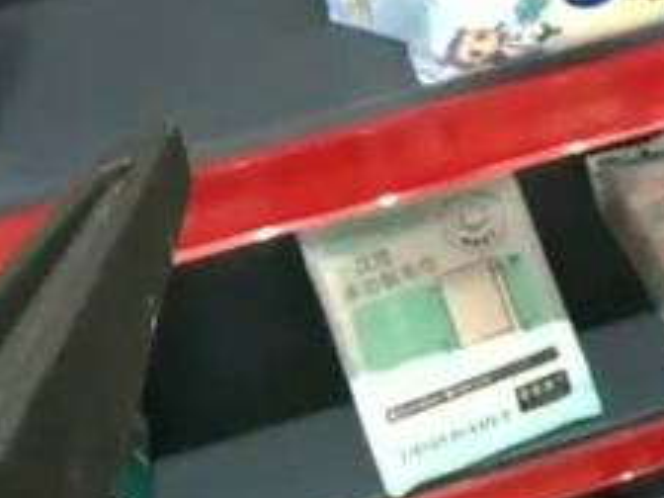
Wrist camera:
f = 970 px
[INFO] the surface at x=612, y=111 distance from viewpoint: 43 cm
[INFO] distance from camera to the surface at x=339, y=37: 46 cm
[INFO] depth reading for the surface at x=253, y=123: 43 cm
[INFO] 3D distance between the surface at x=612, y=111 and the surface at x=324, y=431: 42 cm
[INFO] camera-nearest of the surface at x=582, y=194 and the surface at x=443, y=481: the surface at x=443, y=481
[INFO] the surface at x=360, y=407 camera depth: 72 cm
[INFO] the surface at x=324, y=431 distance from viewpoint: 77 cm
